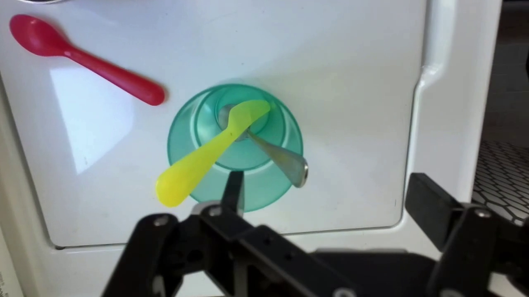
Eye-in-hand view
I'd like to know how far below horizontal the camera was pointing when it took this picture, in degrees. 74 deg.
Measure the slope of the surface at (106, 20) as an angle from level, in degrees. 0 deg.
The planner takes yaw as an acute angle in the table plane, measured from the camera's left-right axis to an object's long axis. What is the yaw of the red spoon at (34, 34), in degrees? 28 deg.
